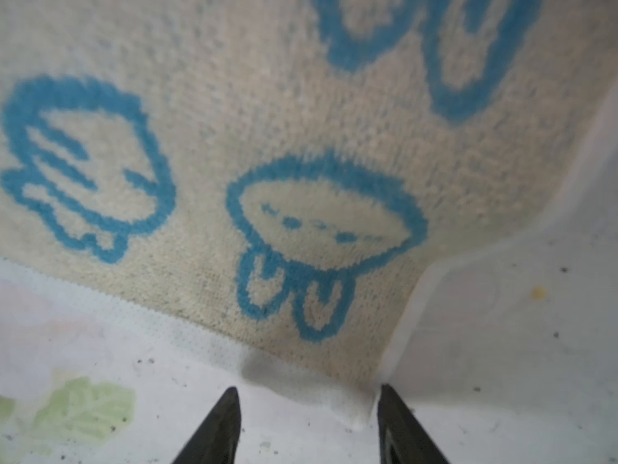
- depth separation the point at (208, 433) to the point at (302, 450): 1.4 inches
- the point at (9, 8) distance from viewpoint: 2.5 inches
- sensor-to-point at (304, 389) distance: 3.9 inches
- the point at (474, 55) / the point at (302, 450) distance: 5.2 inches
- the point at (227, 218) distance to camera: 3.2 inches
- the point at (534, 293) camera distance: 3.3 inches
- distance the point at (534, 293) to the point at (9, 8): 5.9 inches
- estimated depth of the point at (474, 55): 2.6 inches
